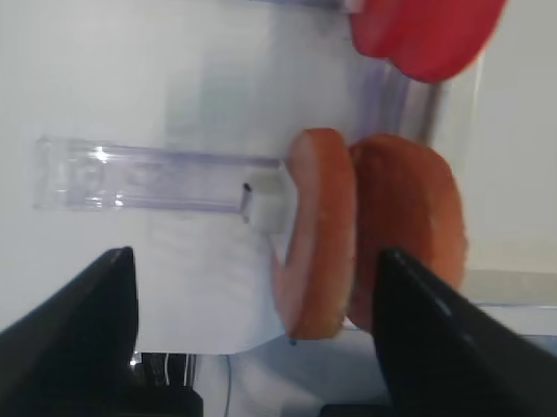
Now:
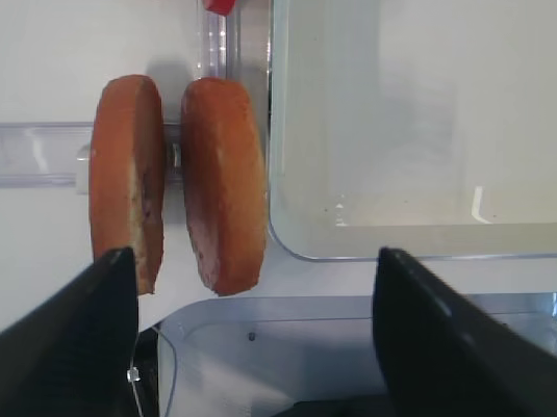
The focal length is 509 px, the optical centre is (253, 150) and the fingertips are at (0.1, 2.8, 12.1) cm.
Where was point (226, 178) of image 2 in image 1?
[437, 244]
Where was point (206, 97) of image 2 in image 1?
[405, 160]
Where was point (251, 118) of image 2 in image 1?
[456, 187]
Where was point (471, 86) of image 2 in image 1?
out of view
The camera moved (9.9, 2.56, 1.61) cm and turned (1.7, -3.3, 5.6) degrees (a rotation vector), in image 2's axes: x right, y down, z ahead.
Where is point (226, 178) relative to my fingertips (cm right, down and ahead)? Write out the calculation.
Same point in image 1: (437, 244)
Lens distortion: small
Without the rotation = (437, 244) rotated by (-1.7, 3.3, -5.6) degrees = (481, 242)
Parallax in x = 481 − 226 = 255 px
Pixels from centre = 481 − 253 = 228 px
Depth = (focal length × move right − pixels from centre × move ahead) ÷ parallax = (509 × 9.9 − 228 × 1.61) ÷ 255 = (5039.1 − 367.08) ÷ 255 = 4672.02 ÷ 255 = 18.3 cm
Right of the camera = (x − centre x) × depth ÷ focal length = (226 − 253) × 18.3 ÷ 509 = -1.0 cm
Down from the camera = (y − centre y) × depth ÷ focal length = (178 − 150) × 18.3 ÷ 509 = 1.0 cm
Offset = (right, down, depth) − fingertips = (-1.0, 1.0, 18.3) − (0.1, 2.8, 12.1) = (-1.1, -1.8, 6.2) cm
Would the fingertips close on that exact spot? no
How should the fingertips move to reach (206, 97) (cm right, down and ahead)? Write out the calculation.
Same point in image 1: (405, 160)
Lens distortion: small
Without the rotation = (405, 160) rotated by (-1.7, 3.3, -5.6) degrees = (439, 159)
Parallax in x = 439 − 206 = 233 px
Pixels from centre = 439 − 253 = 186 px
Depth = (focal length × move right − pixels from centre × move ahead) ÷ parallax = (509 × 9.9 − 186 × 1.61) ÷ 233 = (5039.1 − 299.46) ÷ 233 = 4739.64 ÷ 233 = 20.3 cm
Right of the camera = (x − centre x) × depth ÷ focal length = (206 − 253) × 20.3 ÷ 509 = -1.9 cm
Down from the camera = (y − centre y) × depth ÷ focal length = (97 − 150) × 20.3 ÷ 509 = -2.1 cm
Offset = (right, down, depth) − fingertips = (-1.9, -2.1, 20.3) − (0.1, 2.8, 12.1) = (-2.0, -4.9, 8.2) cm
Would the fingertips close on that exact spot? no
